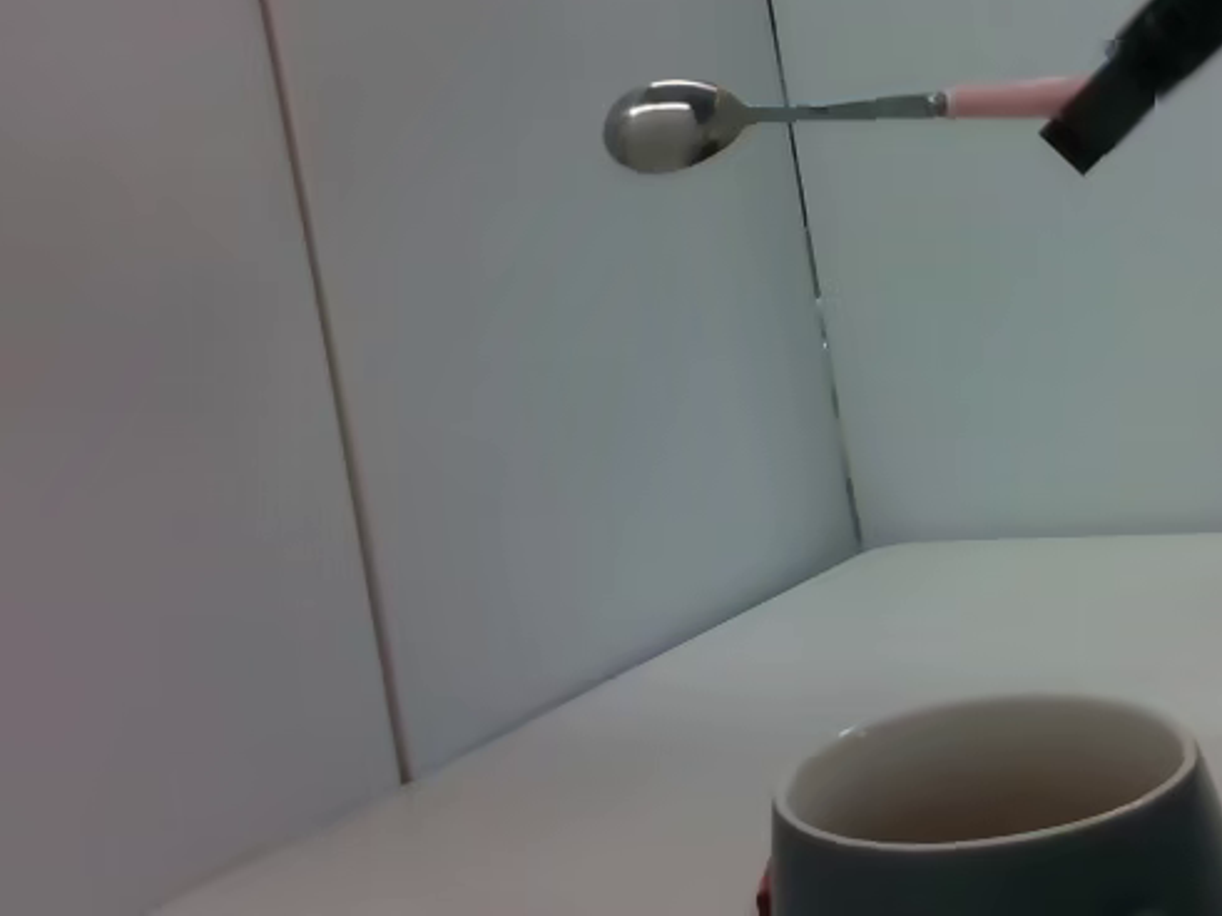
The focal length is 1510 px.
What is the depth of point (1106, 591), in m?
0.745
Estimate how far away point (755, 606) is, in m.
0.848
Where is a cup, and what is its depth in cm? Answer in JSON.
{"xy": [1004, 805], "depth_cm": 29.7}
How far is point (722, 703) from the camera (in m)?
0.669
